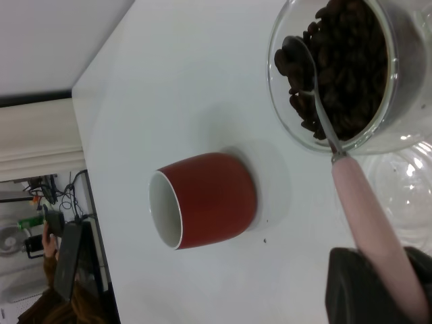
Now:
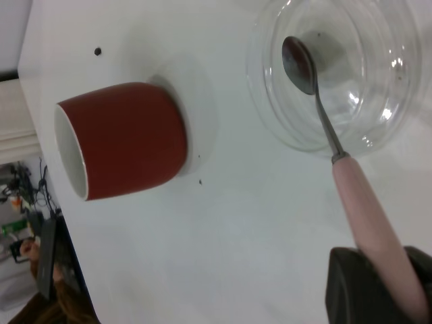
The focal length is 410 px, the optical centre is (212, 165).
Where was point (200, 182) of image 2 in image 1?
[264, 241]
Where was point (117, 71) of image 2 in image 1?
[193, 130]
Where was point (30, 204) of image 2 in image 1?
[51, 204]
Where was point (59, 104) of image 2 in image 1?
[160, 170]
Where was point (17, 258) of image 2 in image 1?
[31, 254]
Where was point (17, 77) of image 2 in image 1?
[70, 96]
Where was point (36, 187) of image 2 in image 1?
[62, 189]
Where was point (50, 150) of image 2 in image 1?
[97, 169]
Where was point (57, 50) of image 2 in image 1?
[126, 91]
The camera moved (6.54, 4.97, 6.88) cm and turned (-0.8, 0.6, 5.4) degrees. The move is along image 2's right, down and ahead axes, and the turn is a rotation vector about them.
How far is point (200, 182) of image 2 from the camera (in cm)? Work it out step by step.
In image 1: (264, 241)
Lens distortion: small
Corrected for the turn = (264, 241) rotated by (0.8, -0.6, -5.4) degrees = (266, 230)
Parallax in x = 266 − 200 = 66 px
Pixels from centre = 266 − 212 = 54 px
Depth = (focal length × move right − pixels from centre × move ahead) / parallax = (410 × 6.54 − 54 × 6.88) / 66 = (2681.4 − 371.52) / 66 = 2309.88 / 66 = 35.0 cm
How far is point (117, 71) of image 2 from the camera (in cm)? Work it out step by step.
In image 1: (193, 130)
Lens distortion: small
Corrected for the turn = (193, 130) rotated by (0.8, -0.6, -5.4) degrees = (185, 126)
Parallax in x = 185 − 117 = 68 px
Pixels from centre = 185 − 212 = -27 px
Depth = (focal length × move right − pixels from centre × move ahead) / parallax = (410 × 6.54 − (-27) × 6.88) / 68 = (2681.4 − (-185.76)) / 68 = 2867.16 / 68 = 42.2 cm
